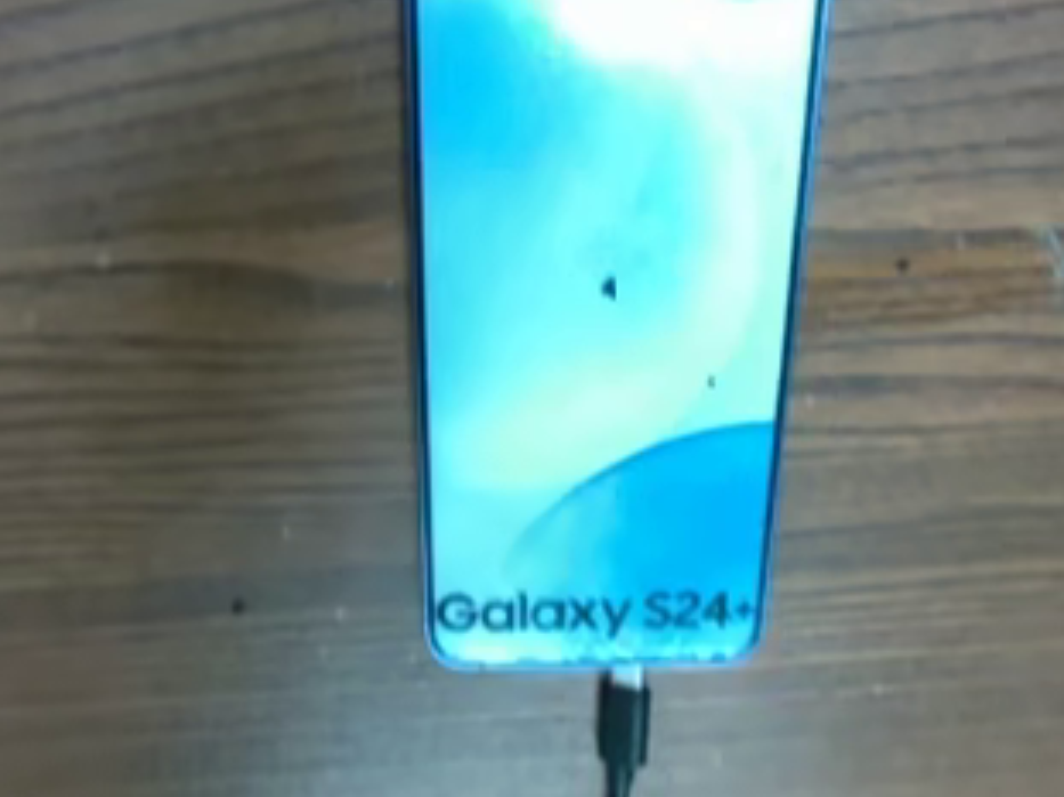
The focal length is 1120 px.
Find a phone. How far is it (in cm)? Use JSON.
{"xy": [610, 73], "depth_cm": 20.1}
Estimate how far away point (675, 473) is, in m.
0.23
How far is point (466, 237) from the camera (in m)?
0.21
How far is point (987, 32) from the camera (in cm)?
21.2
